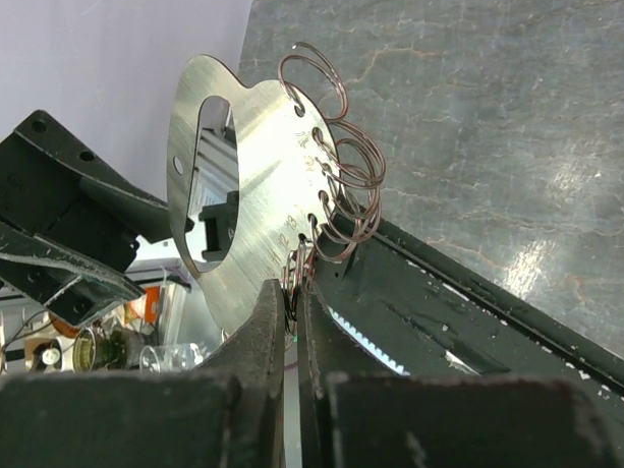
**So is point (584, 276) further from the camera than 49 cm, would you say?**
no

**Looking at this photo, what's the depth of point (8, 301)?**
68.7 cm

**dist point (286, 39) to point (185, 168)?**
50.4 cm

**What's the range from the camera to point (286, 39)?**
61.7 cm

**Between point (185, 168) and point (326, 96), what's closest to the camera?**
point (185, 168)

